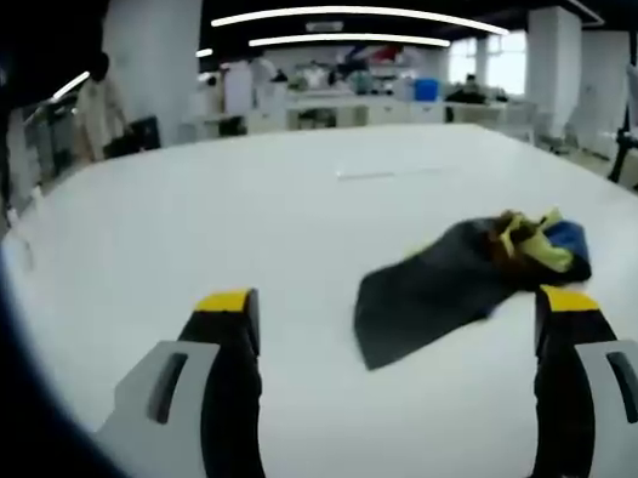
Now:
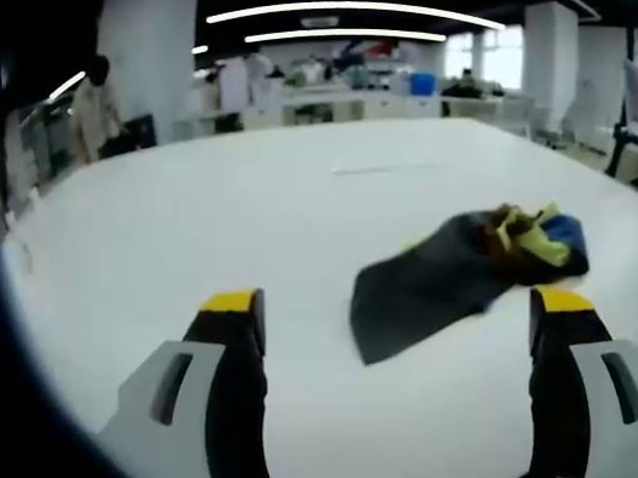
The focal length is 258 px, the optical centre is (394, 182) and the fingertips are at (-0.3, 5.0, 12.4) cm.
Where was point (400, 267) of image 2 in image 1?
[404, 273]
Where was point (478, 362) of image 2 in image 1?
[482, 367]
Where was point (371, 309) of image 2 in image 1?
[376, 315]
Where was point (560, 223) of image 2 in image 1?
[564, 229]
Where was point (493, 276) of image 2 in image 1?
[496, 282]
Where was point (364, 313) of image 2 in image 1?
[368, 319]
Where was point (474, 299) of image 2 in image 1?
[478, 305]
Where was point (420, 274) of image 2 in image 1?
[424, 279]
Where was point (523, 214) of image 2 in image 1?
[526, 220]
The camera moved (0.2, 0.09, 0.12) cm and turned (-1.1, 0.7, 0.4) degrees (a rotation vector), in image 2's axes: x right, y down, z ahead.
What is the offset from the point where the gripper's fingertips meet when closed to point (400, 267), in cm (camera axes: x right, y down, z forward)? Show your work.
In image 1: (404, 273)
Lens distortion: small
Corrected for the turn = (404, 273) rotated by (1.1, -0.7, -0.4) degrees = (401, 267)
Parallax in x = 401 - 400 = 1 px, too small to triangulate
Depth by eye ≈ 25.7 cm
Right of the camera ≈ 0.7 cm
Down from the camera ≈ 8.8 cm
Offset = (right, down, depth) - fingertips = (0.7, 8.8, 25.7) - (-0.3, 5.0, 12.4) = (1.0, 3.8, 13.3) cm
If I closed now, would that point be between the fingertips? no
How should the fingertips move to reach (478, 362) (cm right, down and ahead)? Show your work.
In image 1: (482, 367)
Lens distortion: too large to triangulate
Depth by eye ≈ 16.8 cm
Right of the camera ≈ 7.0 cm
Down from the camera ≈ 15.0 cm
Offset = (right, down, depth) - fingertips = (7.0, 15.0, 16.8) - (-0.3, 5.0, 12.4) = (7.3, 10.0, 4.4) cm
If I closed now, would that point be between the fingertips? no
